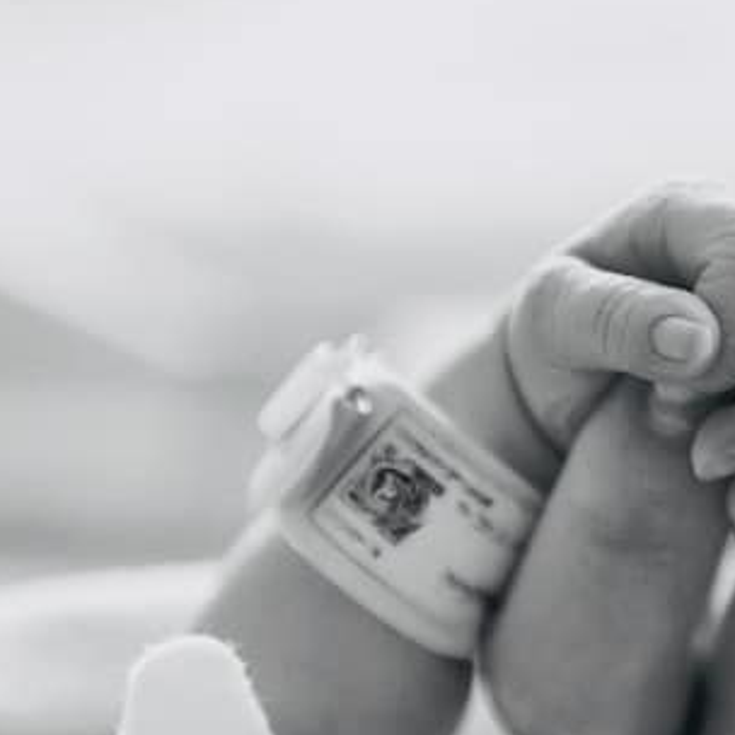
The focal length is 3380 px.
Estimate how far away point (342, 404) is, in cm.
37.0
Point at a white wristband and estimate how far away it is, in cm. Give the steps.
Pixel: (392, 499)
Edge pixels: (288, 380), (487, 608)
Span in the image = √((487 - 288)² + (608 - 380)²) = 303 px
Physical span ≈ 3.3 cm
Depth = focal length × physical span / span in the image = 3380 × 3.3 / 303 = 36.8 cm
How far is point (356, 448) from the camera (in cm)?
37.0
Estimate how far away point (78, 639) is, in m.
0.398
